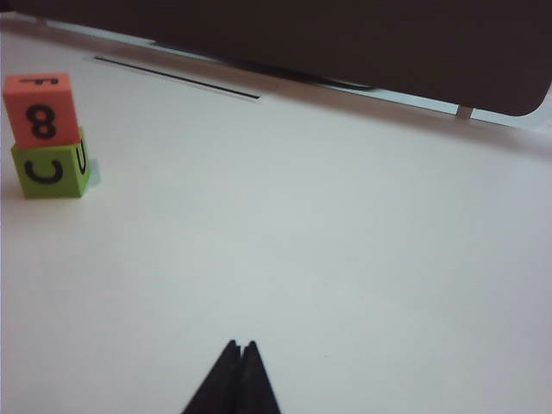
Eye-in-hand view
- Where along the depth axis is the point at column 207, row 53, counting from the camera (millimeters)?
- 819 mm
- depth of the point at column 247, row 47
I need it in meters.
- 0.770 m
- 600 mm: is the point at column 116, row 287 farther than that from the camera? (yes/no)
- no
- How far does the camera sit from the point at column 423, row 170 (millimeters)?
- 495 mm
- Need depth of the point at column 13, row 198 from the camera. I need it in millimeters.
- 370 mm
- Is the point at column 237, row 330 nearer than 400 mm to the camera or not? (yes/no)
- yes
